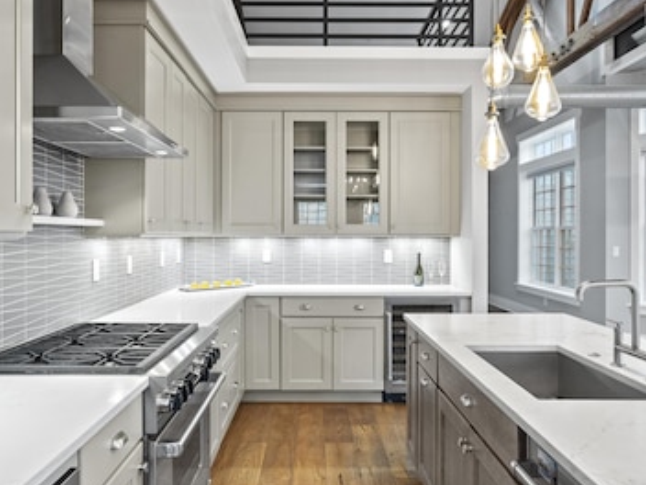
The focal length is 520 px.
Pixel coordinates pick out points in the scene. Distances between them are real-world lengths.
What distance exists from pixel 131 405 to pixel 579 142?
19.9ft

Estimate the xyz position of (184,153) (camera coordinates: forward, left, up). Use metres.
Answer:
(2.76, 0.74, 0.47)

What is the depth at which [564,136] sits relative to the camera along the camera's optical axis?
6.72m

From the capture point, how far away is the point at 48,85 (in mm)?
1896

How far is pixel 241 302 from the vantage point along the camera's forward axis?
406cm

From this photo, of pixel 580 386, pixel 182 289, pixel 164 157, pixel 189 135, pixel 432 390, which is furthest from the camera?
pixel 182 289

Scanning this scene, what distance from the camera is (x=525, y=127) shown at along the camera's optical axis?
7457 mm

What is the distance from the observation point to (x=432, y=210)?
14.8 feet

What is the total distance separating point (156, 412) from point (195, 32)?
2.28 m

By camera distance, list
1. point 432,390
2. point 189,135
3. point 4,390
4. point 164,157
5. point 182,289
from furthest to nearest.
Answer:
point 182,289 > point 189,135 > point 164,157 > point 432,390 > point 4,390

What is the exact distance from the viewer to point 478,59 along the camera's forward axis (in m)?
4.13

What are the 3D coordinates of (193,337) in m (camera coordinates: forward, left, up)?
(2.41, 0.60, -0.44)

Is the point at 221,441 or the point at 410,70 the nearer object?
the point at 221,441

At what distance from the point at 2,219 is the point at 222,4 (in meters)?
2.09

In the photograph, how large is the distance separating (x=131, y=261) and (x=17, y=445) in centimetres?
235

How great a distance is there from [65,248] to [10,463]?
1.67 m

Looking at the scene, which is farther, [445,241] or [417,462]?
[445,241]

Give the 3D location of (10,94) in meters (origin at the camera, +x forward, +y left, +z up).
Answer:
(1.47, 0.88, 0.42)

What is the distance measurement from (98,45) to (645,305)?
6.21m

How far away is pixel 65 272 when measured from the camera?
8.34ft

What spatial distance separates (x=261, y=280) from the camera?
4806 millimetres

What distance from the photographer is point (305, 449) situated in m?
3.42

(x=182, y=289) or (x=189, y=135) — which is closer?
(x=189, y=135)
